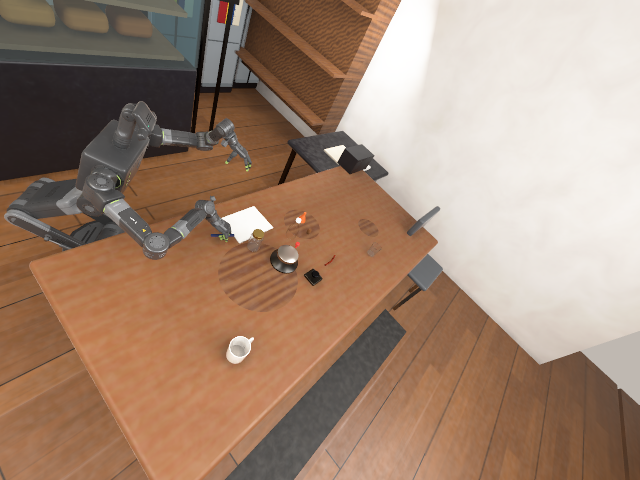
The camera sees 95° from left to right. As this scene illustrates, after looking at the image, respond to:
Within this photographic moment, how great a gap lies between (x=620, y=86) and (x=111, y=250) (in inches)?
135.60

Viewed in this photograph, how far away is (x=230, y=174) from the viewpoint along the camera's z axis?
3.062m

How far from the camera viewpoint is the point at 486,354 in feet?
9.725

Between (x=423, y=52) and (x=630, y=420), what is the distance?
14.993ft

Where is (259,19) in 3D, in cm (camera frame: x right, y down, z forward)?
(-71.8, -261.7, 346.1)

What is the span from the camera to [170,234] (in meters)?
1.261

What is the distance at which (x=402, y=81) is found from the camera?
3062 mm

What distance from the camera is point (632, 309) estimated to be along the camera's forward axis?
8.279 feet

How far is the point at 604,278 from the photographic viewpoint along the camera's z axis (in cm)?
257.0

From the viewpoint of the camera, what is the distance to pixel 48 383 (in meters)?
1.523

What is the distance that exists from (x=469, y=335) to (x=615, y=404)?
2.021m

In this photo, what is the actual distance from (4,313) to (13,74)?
1373mm

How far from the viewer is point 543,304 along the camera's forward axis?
2959 mm

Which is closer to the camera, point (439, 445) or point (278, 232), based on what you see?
point (278, 232)

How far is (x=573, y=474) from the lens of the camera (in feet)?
8.203

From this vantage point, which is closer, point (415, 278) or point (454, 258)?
point (415, 278)

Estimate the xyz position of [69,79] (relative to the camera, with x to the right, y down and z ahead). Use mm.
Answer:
(-1624, -1041, 1890)

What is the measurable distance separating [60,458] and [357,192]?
2398mm

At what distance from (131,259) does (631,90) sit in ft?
11.173

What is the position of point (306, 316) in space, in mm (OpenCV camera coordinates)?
(-72, 409, 1558)

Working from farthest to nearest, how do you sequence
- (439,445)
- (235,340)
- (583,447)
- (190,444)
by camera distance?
(583,447) → (439,445) → (235,340) → (190,444)

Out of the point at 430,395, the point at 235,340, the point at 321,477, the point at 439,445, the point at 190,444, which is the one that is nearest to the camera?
the point at 190,444
